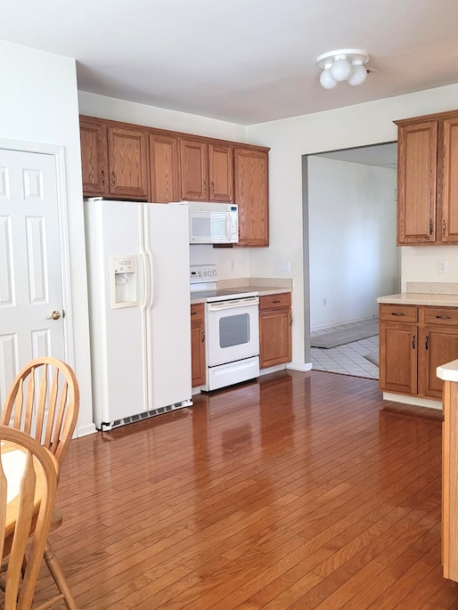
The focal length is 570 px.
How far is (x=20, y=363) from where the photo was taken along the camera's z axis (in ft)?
12.6

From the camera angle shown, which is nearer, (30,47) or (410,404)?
(30,47)

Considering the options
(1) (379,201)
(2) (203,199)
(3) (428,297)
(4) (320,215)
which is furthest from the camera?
(1) (379,201)

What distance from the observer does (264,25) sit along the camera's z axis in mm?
3482

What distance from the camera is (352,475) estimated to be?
3.40m

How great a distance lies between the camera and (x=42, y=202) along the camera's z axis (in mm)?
3914

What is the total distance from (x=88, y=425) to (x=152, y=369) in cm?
67

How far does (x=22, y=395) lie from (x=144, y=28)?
7.93 feet

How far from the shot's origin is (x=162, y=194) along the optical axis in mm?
5152

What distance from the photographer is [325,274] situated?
29.5 feet

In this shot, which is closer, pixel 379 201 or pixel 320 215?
pixel 320 215

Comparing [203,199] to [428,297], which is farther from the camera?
[203,199]

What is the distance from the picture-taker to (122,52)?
12.7ft

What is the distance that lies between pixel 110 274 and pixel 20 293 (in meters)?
0.69

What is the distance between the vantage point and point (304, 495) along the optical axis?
124 inches

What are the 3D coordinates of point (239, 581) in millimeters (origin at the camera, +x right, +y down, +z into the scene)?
(42, 1143, 2340)

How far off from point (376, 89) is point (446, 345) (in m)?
2.33

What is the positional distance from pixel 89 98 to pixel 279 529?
12.6 ft

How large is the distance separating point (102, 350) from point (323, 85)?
260 cm

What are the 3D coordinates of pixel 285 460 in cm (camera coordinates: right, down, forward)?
(36, 100, 366)

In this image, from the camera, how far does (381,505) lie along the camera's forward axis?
9.86ft

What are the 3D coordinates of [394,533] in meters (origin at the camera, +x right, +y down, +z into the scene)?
(0.78, 1.08, 2.70)

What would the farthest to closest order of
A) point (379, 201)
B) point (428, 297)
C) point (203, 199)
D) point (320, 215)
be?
point (379, 201), point (320, 215), point (203, 199), point (428, 297)
